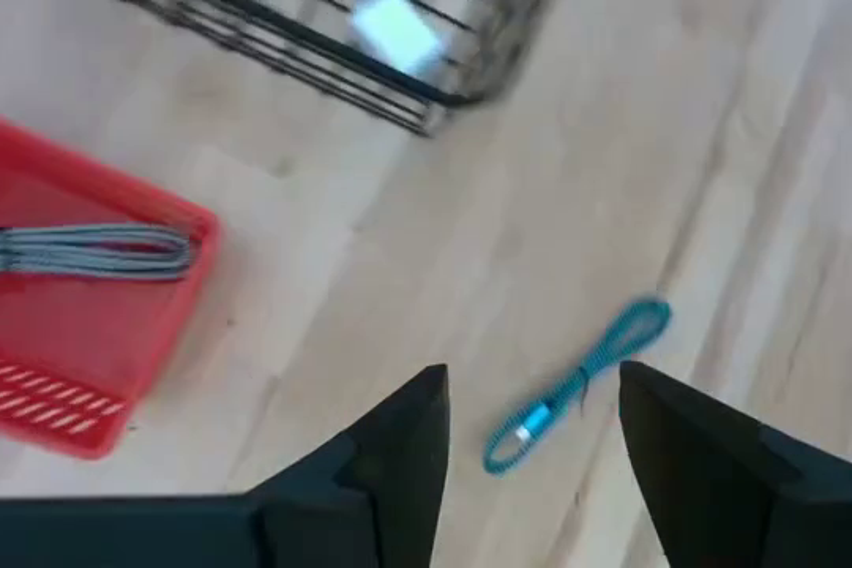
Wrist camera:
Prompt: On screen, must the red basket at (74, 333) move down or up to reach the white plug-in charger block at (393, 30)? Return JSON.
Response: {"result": "up"}

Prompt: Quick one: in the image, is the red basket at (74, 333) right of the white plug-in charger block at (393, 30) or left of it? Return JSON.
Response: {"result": "left"}

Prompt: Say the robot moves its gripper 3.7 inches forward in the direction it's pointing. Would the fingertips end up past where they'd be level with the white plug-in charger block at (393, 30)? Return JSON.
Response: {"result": false}

